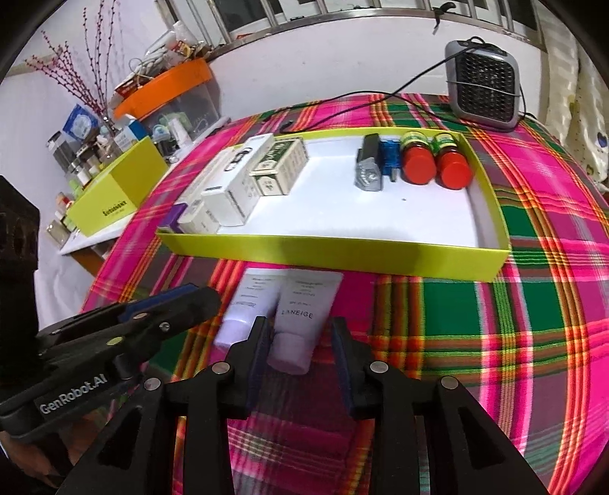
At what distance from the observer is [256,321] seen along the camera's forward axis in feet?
0.360

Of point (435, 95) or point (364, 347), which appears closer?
point (364, 347)

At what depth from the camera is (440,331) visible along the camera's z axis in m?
0.112

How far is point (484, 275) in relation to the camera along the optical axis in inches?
4.40

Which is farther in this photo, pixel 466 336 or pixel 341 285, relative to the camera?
pixel 341 285

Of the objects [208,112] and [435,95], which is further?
[208,112]

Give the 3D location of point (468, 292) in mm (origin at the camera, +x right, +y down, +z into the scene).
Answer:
(102, 19, 118)

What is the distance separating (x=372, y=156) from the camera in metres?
0.172

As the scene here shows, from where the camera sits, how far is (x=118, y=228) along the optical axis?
348 millimetres

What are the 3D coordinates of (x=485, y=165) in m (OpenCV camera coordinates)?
(0.193, -0.102, 0.177)

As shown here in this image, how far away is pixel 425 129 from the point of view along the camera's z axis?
179 millimetres

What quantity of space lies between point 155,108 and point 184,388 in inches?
25.40

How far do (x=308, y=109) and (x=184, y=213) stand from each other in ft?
1.111

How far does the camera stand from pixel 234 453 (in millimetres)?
99

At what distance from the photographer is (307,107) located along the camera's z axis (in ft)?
1.318

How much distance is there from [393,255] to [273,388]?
10.3cm

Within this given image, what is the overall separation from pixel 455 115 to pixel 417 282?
1.057 ft
